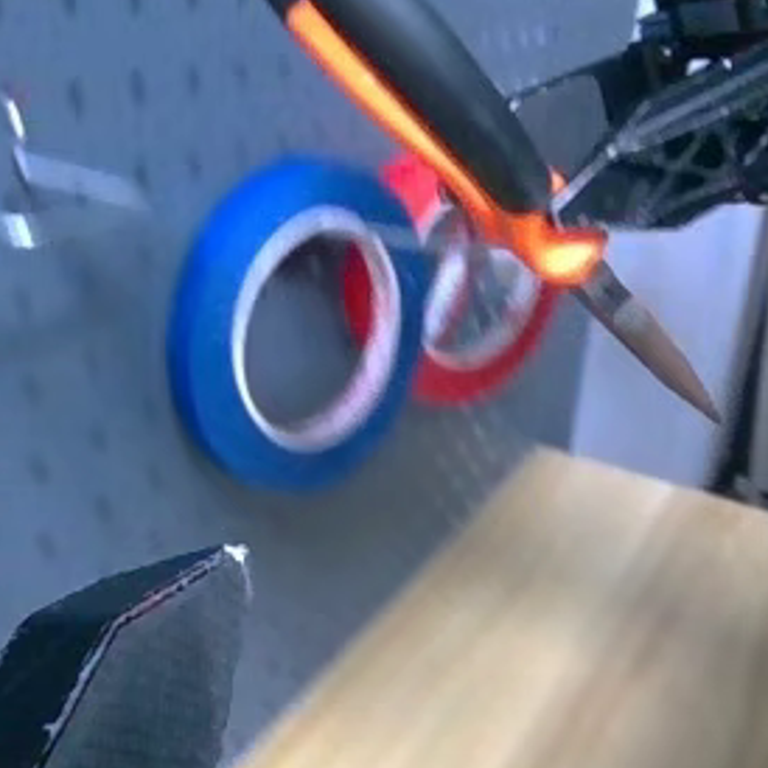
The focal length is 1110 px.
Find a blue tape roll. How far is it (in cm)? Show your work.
Position in the image: (295, 200)
Opposite edges: (246, 480), (349, 169)
Apparent size = √((349 − 246)² + (480 − 169)²) = 328 px
Physical size ≈ 11.6 cm
Depth = focal length × physical size ÷ apparent size = 1110 × 11.6 ÷ 328 = 39.3 cm
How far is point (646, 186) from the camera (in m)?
0.252
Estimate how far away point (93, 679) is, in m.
0.073
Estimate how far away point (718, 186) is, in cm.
26.1
